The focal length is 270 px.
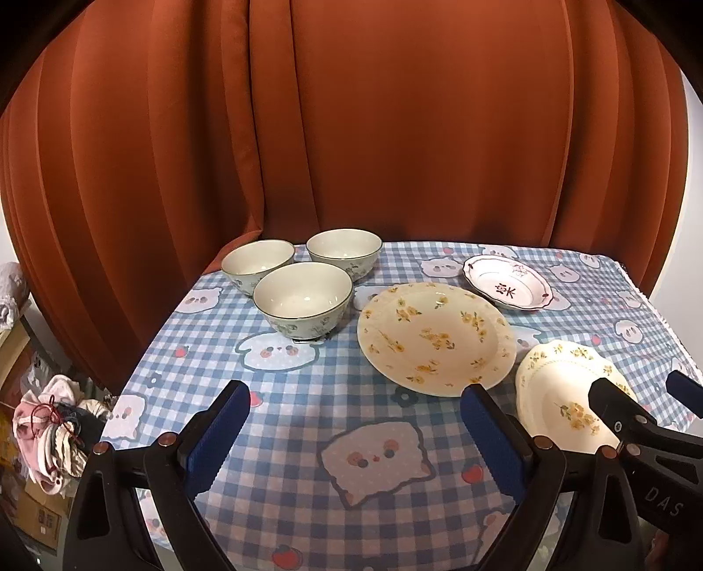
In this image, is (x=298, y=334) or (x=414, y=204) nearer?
(x=298, y=334)

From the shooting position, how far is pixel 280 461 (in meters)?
0.22

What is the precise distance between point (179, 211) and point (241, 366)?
0.40 metres

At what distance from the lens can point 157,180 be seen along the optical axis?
411mm

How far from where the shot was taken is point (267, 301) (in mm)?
341

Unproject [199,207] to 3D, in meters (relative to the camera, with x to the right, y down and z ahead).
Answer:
(-0.351, -0.228, 0.512)

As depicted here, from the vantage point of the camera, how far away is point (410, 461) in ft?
0.74

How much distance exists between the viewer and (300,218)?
552 mm

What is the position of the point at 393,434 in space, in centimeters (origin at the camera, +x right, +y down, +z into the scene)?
(4.0, 12.8, 25.0)

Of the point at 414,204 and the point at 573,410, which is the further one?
the point at 414,204

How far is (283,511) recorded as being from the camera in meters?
0.18

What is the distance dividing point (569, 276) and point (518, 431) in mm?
644

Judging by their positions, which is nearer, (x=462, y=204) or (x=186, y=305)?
(x=186, y=305)

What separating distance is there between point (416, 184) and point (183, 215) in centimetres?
51.0

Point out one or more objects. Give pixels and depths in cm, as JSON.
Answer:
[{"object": "checked tablecloth", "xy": [281, 395], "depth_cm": 28.9}]

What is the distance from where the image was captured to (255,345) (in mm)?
351

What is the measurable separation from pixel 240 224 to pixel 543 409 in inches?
27.47

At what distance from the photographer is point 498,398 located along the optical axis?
0.27m
